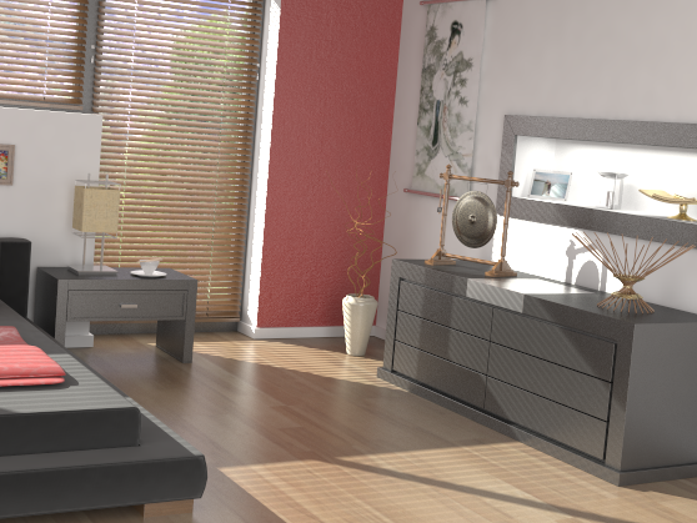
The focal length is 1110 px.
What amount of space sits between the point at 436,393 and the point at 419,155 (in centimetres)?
169

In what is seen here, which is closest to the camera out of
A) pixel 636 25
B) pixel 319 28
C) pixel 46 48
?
pixel 636 25

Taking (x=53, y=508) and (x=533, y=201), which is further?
(x=533, y=201)

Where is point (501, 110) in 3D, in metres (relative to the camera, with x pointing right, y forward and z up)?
(0.79, 5.69, 0.78)

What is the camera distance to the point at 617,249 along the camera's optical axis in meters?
4.95

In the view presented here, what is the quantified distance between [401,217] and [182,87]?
1469 mm

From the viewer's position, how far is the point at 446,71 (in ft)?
20.0

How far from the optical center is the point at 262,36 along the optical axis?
632 cm

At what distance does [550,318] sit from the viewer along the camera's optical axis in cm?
449

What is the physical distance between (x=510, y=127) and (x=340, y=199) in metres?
1.29

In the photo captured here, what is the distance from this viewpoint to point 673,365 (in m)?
4.20

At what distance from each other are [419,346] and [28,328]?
1822 millimetres

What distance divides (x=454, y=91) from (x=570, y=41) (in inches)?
36.7

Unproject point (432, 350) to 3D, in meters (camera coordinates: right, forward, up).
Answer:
(0.40, 5.22, -0.42)

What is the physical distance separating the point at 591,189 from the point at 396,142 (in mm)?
1471

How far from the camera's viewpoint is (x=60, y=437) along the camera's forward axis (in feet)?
11.1

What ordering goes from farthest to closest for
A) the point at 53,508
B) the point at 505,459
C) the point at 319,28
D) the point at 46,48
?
the point at 319,28 → the point at 46,48 → the point at 505,459 → the point at 53,508

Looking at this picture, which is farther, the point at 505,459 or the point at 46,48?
the point at 46,48

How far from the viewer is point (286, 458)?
4133 mm

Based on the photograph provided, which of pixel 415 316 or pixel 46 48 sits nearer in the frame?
pixel 415 316

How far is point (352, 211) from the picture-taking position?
6548 millimetres

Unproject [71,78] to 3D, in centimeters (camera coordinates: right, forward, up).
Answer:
(-147, 586, 98)

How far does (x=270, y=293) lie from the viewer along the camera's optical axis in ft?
20.9
